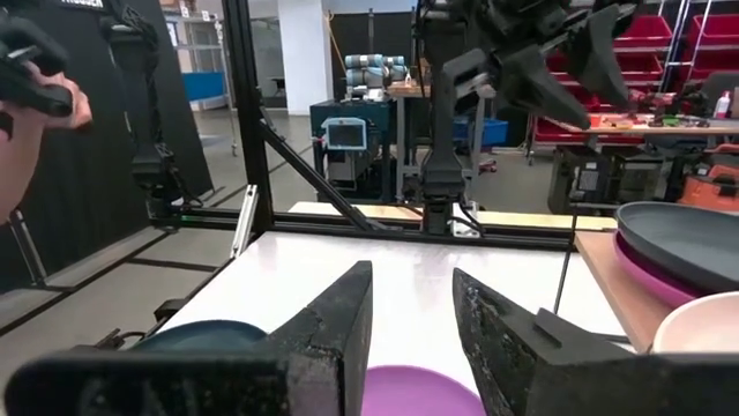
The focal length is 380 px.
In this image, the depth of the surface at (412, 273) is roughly 0.6 m.
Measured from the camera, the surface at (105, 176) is 2.3 m away.
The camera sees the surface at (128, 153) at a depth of 2.5 m.
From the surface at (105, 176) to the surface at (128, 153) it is 0.2 m.
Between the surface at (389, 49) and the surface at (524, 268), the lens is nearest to the surface at (524, 268).
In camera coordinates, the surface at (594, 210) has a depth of 2.7 m.
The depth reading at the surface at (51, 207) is 2.0 m.
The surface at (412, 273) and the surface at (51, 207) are 2.3 m apart.
